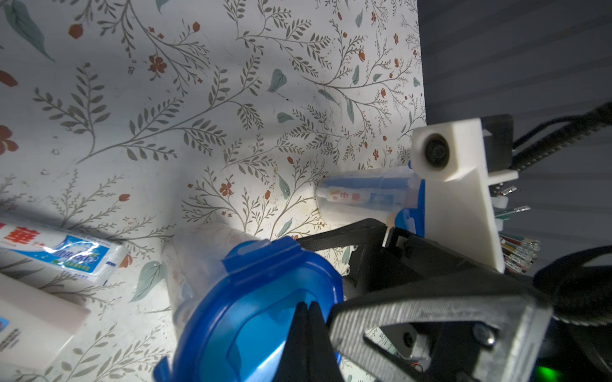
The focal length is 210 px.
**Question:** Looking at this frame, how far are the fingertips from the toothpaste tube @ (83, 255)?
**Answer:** It measures 16.7cm.

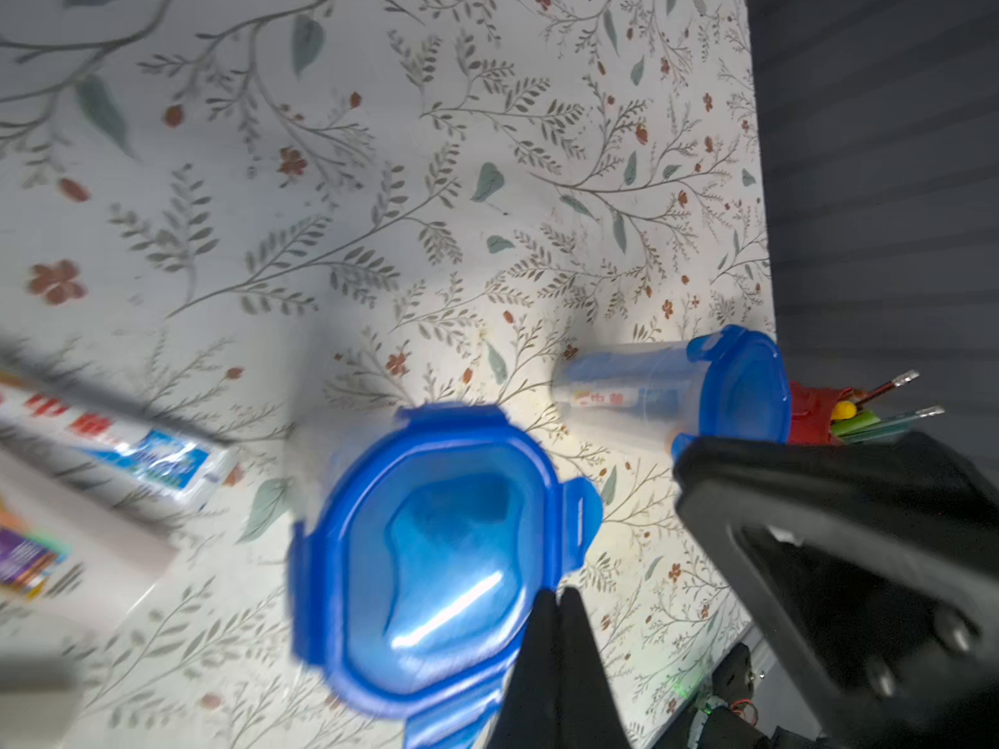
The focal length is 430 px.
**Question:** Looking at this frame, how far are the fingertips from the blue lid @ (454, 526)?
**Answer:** It measures 4.6cm.

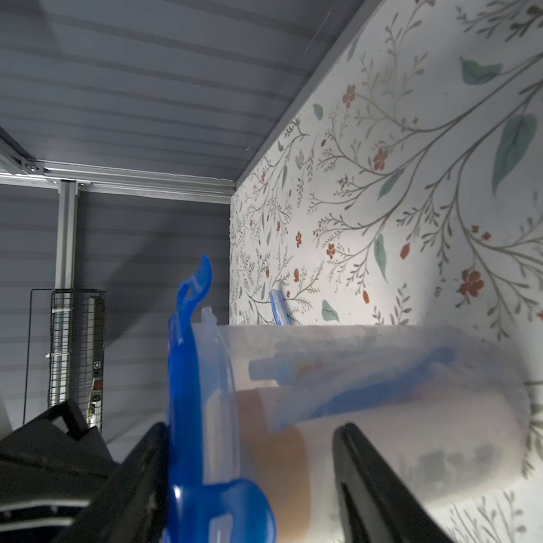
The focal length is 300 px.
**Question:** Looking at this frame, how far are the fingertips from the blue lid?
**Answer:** It measures 2.7cm.

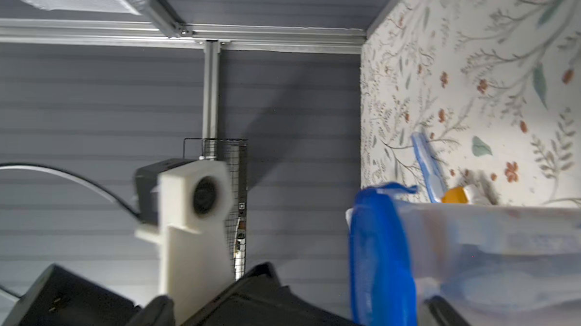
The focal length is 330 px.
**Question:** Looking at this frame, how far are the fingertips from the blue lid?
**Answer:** It measures 5.1cm.

